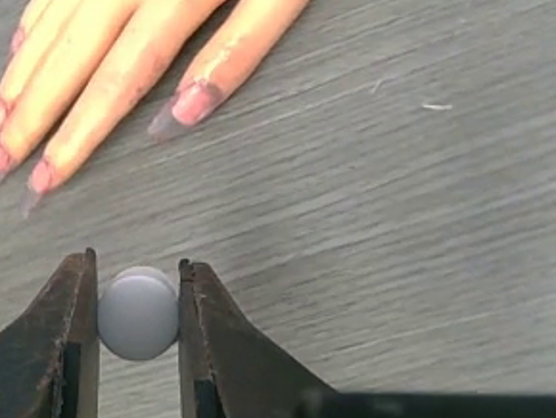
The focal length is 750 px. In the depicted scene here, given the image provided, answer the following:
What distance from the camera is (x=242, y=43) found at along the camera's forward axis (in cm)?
23.3

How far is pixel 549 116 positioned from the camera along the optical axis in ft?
0.753

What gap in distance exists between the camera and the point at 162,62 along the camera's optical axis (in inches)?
9.28

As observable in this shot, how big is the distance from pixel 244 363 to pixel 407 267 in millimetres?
142

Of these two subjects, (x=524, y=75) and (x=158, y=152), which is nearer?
(x=524, y=75)

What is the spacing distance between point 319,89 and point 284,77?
12 millimetres

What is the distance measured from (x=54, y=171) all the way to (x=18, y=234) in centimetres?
3.4

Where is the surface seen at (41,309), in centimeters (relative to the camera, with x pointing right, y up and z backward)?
(-3.6, -1.5, -11.1)

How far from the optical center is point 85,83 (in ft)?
0.805

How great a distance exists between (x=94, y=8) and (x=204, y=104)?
0.048 metres

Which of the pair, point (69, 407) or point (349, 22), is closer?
point (69, 407)

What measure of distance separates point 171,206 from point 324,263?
5.4cm

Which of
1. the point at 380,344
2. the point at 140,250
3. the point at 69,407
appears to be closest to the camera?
the point at 69,407

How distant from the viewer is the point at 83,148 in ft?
0.786

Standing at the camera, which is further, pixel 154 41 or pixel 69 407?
pixel 154 41

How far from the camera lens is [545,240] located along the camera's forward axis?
0.736 ft

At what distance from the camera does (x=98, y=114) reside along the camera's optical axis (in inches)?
9.31

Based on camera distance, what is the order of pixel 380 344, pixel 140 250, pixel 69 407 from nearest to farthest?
1. pixel 69 407
2. pixel 380 344
3. pixel 140 250

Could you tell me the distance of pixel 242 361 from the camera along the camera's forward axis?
0.313 ft

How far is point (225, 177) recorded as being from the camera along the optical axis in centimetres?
24.7

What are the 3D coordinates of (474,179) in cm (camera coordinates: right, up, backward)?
(5.6, 0.9, -23.1)

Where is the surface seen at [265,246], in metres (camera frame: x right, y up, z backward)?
(-0.005, -0.012, -0.240)

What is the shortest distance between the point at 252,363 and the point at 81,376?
0.028 metres
